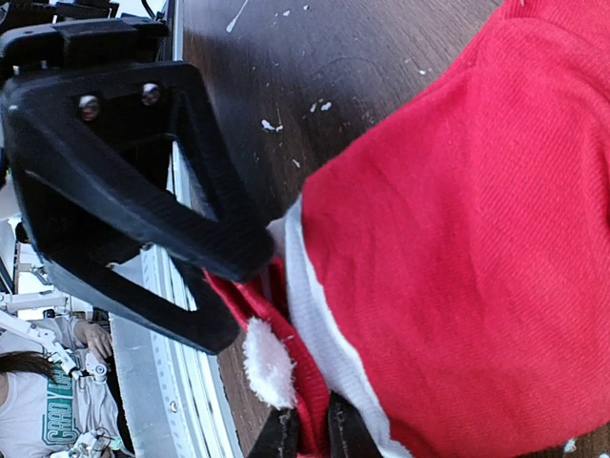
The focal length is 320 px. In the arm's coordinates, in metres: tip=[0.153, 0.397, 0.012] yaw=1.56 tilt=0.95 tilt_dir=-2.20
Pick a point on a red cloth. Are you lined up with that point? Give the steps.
Red cloth: at (456, 228)
Where the gripper would land if lowered straight down: (314, 400)
Gap right in the image ≈ 0.044 m
Gap up in the image ≈ 0.051 m
Image right, in the arm's axes = (cos(yaw), sin(yaw)) = (cos(1.56), sin(1.56)) = (0.011, 1.000)
Image up, in the arm's axes = (-sin(yaw), cos(yaw)) = (-1.000, 0.011)
Move = gap right × image right + gap up × image up = 0.044 × (0.011, 1.000) + 0.051 × (-1.000, 0.011) = (-0.051, 0.045) m
New position = tip + move = (0.153, 0.397) + (-0.051, 0.045) = (0.102, 0.442) m
Length of the move = √((-0.051)² + 0.045²) = 0.068 m
Lined up (within 0.02 m)? 0.068 ≥ 0.02, so no
